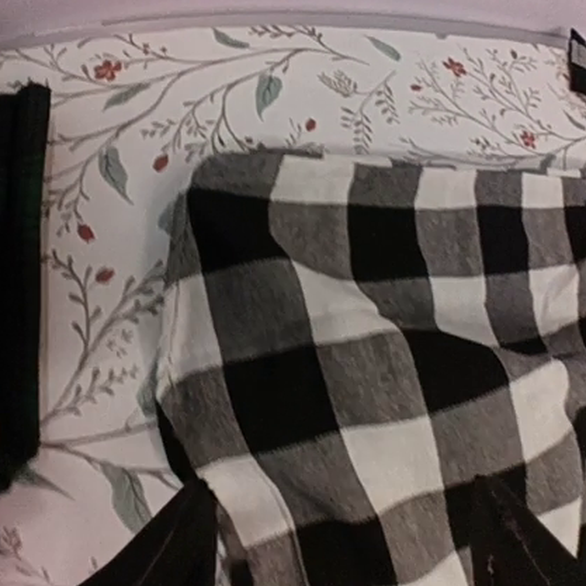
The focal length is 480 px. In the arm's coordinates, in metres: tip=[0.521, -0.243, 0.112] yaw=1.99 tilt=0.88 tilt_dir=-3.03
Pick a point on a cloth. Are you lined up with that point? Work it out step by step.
Cloth: pixel (392, 336)
Spot straight below the gripper: (260, 473)
Offset right in the image: about 0.048 m
Offset up in the image: about 0.057 m
Image right, in the arm's axes = (cos(yaw), sin(yaw)) = (cos(1.99), sin(1.99)) = (-0.407, 0.913)
Image up, in the arm's axes = (-sin(yaw), cos(yaw)) = (-0.913, -0.407)
Move = offset right * image right + offset up * image up = 0.048 * (-0.407, 0.913) + 0.057 * (-0.913, -0.407) = (-0.072, 0.021) m
Target = tip + move = (0.521, -0.243) + (-0.072, 0.021) = (0.449, -0.222) m
Distance to move = sqrt((-0.072)^2 + 0.021^2) = 0.075 m
Lined up (within 0.02 m)? 0.075 >= 0.02, so no
